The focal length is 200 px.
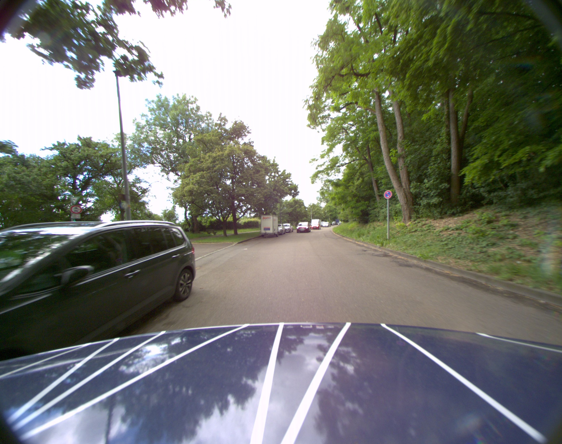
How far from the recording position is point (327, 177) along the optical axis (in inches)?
750

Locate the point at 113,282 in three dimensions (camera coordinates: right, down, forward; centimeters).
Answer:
(-210, 73, 245)

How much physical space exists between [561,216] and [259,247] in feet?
40.7

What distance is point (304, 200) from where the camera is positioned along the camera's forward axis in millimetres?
48354

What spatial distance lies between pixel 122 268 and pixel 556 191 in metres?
12.1

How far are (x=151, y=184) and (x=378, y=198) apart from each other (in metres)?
31.7

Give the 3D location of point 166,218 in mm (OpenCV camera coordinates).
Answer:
(-20635, -1011, 35254)

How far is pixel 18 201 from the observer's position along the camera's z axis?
55.4 feet

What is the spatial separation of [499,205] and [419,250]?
4.48m

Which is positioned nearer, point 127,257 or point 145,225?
point 127,257

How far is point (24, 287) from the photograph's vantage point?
5.69 ft

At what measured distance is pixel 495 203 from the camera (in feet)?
26.2

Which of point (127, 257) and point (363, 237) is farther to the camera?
point (363, 237)

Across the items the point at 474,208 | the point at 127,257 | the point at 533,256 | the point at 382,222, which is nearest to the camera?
the point at 127,257

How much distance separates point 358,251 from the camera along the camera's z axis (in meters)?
10.3

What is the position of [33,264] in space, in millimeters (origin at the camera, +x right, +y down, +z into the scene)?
(-3614, 590, 2864)

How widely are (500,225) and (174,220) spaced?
3941 centimetres

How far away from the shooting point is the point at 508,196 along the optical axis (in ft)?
25.7

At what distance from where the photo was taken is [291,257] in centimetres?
885

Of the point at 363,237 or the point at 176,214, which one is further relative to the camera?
the point at 176,214

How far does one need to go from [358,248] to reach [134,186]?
1213 inches

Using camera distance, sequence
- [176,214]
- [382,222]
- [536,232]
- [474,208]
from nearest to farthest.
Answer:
[536,232]
[474,208]
[382,222]
[176,214]

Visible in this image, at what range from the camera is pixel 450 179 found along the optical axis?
9.87 m
